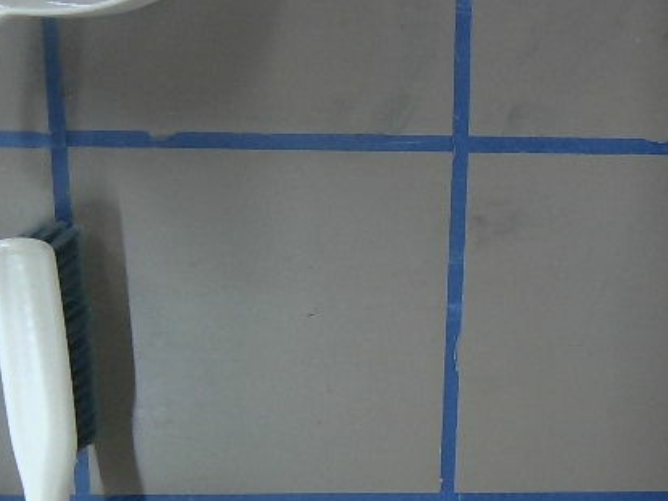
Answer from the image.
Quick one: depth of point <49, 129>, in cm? The camera is 47.0 centimetres from point <49, 129>.
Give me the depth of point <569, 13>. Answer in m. It's roughly 0.439 metres from the lens.
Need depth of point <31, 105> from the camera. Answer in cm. About 46.8 centimetres from the camera.
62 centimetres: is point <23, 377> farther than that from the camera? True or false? false
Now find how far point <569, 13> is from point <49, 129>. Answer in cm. About 31.9 centimetres, straight-line.
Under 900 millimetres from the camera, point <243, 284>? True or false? true
